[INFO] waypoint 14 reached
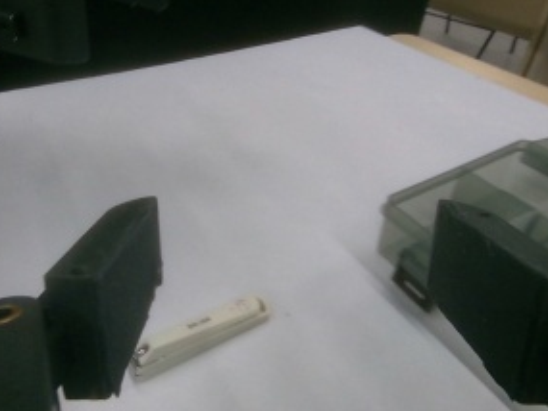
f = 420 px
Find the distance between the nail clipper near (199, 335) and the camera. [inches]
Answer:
8.1 inches
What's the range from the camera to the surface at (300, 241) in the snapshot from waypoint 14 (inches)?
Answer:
10.2 inches
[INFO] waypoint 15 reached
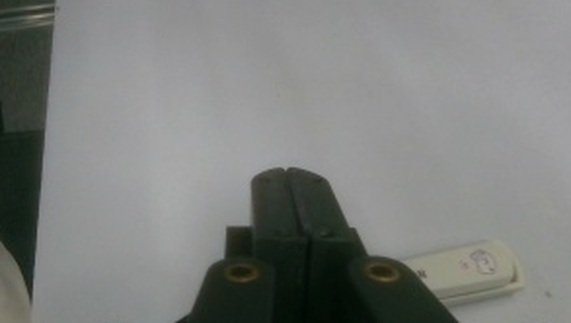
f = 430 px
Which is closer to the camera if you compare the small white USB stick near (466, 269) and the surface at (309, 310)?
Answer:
the surface at (309, 310)
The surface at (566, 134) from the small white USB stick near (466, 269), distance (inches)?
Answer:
2.8 inches
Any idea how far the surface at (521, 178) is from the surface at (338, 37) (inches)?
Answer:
3.4 inches
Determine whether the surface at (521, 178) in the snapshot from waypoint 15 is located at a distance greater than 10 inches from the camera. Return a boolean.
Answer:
false
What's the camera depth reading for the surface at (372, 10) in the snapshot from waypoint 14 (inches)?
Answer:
46.4 inches
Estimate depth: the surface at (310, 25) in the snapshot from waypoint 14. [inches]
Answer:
42.5 inches
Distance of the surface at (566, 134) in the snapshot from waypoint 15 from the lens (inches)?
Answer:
6.4 inches
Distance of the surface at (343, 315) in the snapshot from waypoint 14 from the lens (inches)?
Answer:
8.6 inches
